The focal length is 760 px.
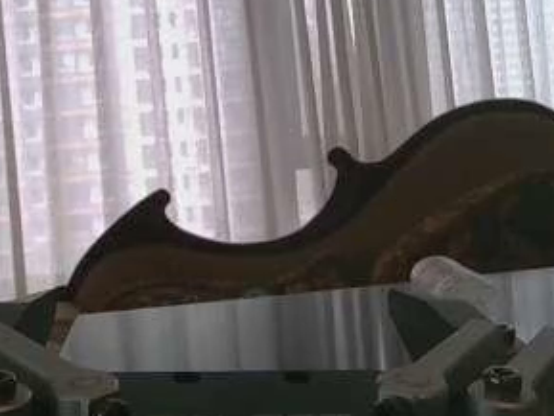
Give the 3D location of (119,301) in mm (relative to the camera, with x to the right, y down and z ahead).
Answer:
(-412, 244, 1966)

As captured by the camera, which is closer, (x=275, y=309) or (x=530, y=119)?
(x=275, y=309)

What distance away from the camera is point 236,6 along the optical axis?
9.234 ft

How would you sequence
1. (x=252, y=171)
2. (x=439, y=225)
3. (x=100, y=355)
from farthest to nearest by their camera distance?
(x=252, y=171) > (x=439, y=225) > (x=100, y=355)

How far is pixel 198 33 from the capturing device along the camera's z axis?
109.97 inches

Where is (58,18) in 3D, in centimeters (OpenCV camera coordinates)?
(-81.2, -70.4, 269.0)

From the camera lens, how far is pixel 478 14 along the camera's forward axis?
3.011 metres

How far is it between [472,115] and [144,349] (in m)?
1.757

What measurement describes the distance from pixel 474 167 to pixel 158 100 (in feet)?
3.808

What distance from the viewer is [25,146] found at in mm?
2701

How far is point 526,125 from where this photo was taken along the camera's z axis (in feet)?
7.750

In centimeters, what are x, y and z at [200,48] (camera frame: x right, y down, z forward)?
(-29.0, -60.0, 279.9)

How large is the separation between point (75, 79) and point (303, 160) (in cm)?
91.2

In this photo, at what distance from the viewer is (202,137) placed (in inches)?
111.16

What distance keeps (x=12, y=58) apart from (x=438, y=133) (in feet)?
5.013

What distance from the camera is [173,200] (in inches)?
110.82

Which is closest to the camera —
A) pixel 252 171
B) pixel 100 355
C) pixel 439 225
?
pixel 100 355

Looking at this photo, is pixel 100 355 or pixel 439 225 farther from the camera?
pixel 439 225

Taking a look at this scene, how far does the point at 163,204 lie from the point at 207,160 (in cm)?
61.8

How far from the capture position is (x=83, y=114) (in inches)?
107.57

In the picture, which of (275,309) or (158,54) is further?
(158,54)

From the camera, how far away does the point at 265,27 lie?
2843mm

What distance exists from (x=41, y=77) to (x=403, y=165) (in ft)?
4.402
